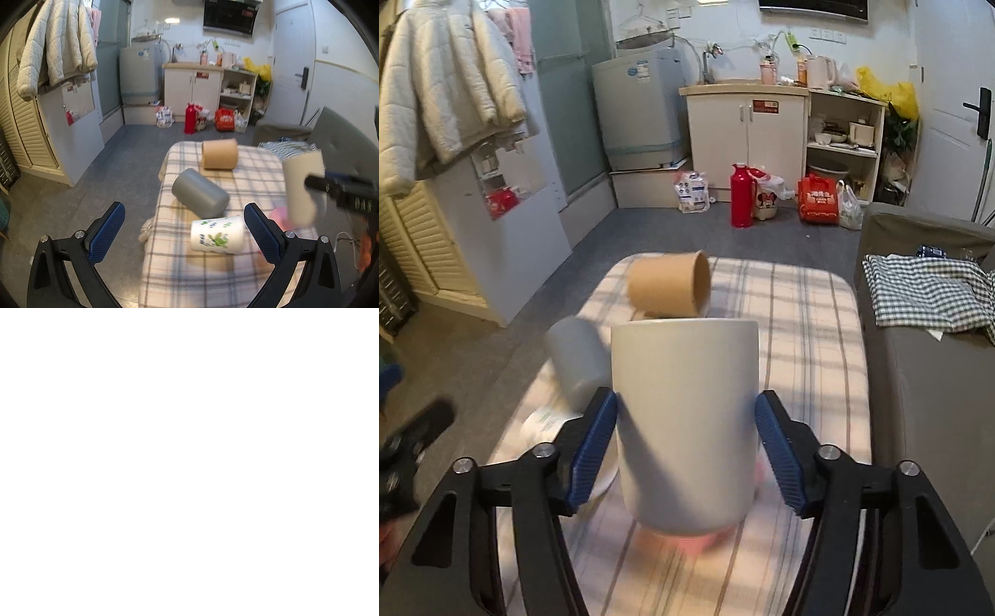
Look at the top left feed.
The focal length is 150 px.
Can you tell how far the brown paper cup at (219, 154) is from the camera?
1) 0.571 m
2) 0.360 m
2) 0.360 m
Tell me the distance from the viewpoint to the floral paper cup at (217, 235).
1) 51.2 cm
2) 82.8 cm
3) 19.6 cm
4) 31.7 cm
3) 19.6 cm
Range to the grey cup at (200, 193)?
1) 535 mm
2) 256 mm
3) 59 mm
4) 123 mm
2) 256 mm
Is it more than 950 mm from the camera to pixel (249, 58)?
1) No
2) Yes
2) Yes
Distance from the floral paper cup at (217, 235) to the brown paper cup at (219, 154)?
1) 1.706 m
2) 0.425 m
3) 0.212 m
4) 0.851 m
3) 0.212 m
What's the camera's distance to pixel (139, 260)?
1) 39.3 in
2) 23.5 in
2) 23.5 in
